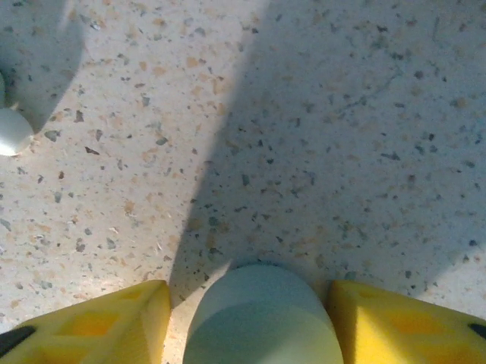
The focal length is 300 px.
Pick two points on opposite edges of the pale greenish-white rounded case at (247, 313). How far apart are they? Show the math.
Actual size ~ 3.4 cm
Edges: (195, 313), (326, 313)
Size in the image = 326 - 195 = 131 px
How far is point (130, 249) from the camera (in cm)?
9.1
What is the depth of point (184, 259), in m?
0.091
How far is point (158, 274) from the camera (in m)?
0.093
